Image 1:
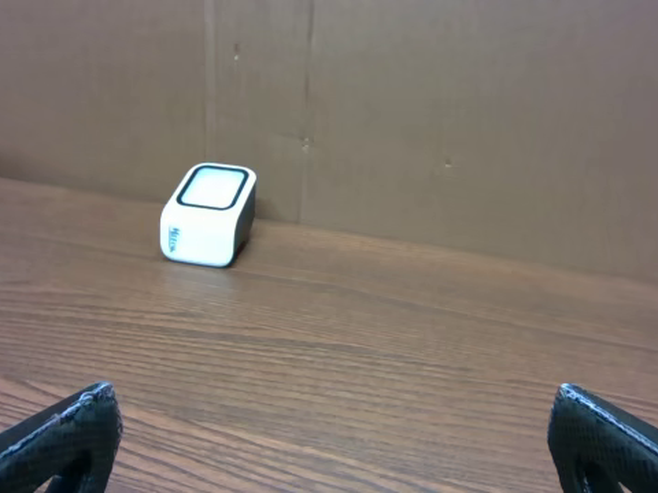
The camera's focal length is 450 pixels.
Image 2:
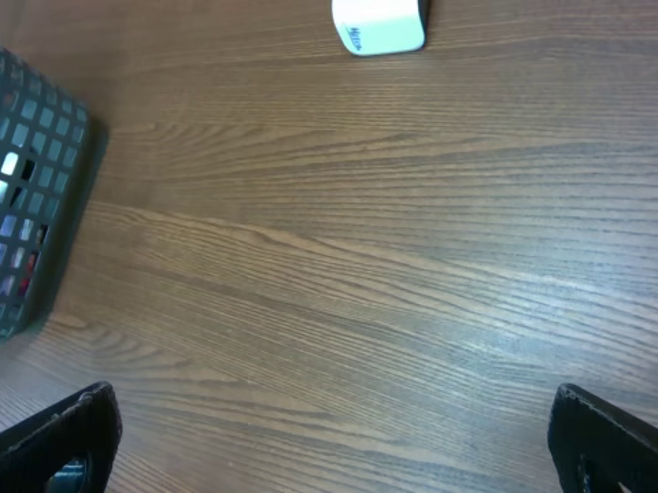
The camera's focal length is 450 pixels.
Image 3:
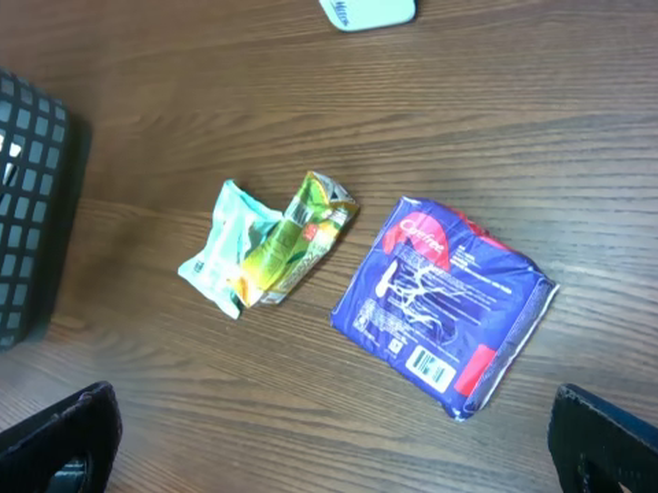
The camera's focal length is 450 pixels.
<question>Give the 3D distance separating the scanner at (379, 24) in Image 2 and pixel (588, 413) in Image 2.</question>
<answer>43.7 centimetres</answer>
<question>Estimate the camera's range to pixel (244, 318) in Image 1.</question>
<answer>It's 43.7 centimetres away.</answer>
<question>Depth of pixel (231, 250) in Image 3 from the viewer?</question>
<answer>Roughly 44.9 centimetres.</answer>
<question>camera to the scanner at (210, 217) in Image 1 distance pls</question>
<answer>Roughly 50.5 centimetres from the viewpoint.</answer>
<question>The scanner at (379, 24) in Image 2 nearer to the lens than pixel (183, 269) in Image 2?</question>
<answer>yes</answer>
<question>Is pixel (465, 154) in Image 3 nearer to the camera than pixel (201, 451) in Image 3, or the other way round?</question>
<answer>pixel (465, 154) in Image 3</answer>
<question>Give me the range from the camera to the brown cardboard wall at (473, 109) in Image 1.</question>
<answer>Looks like 54.7 centimetres.</answer>
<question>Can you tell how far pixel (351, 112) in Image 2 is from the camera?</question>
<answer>Close to 48.2 centimetres.</answer>
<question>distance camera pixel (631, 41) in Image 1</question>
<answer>48.3 centimetres, roughly.</answer>
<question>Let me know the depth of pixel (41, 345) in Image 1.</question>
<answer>Roughly 37.7 centimetres.</answer>
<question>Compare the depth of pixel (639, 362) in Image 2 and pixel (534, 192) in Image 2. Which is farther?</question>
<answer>I think pixel (534, 192) in Image 2.</answer>
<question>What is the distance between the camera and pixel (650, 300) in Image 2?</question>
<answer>Its depth is about 33.0 centimetres.</answer>
